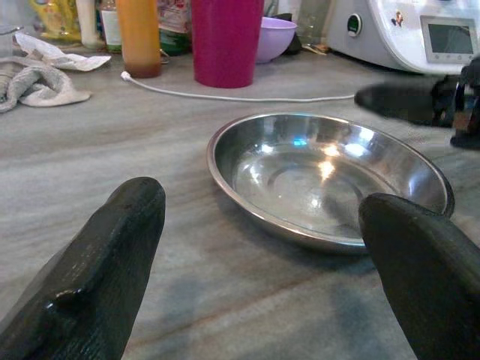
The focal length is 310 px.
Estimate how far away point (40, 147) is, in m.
0.239
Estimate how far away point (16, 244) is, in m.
0.155
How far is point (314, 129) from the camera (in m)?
0.254
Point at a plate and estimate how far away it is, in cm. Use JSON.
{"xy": [322, 175], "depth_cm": 22.7}
